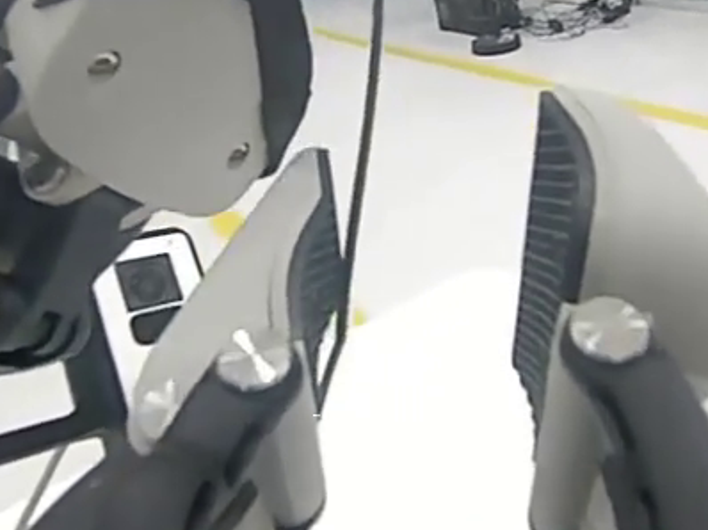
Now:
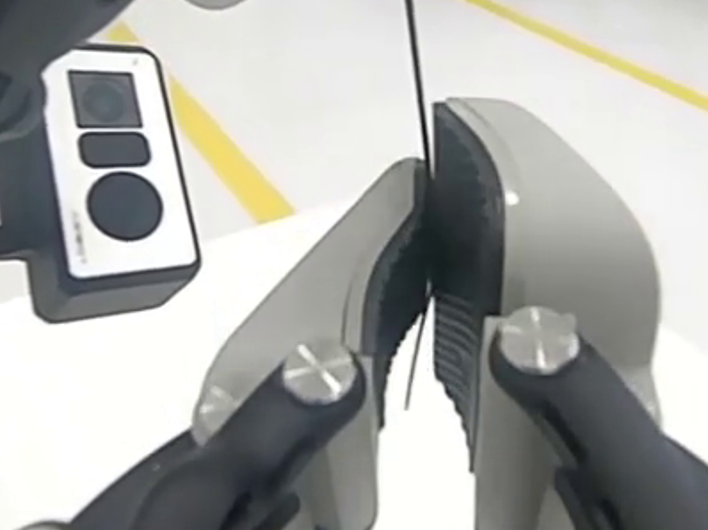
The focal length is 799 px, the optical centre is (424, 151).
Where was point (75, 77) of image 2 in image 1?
[122, 268]
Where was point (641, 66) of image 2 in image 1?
[678, 108]
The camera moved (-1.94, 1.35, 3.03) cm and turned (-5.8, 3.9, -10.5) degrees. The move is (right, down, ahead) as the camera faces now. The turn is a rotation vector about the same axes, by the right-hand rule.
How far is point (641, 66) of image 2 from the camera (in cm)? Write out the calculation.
Same point in image 1: (678, 108)
Lens distortion: small
Without the rotation = (678, 108) rotated by (5.8, -3.9, 10.5) degrees = (632, 70)
Disparity in x = 632 − 641 = -9 px, too small to triangulate
Estimated depth ≈ 291.5 cm
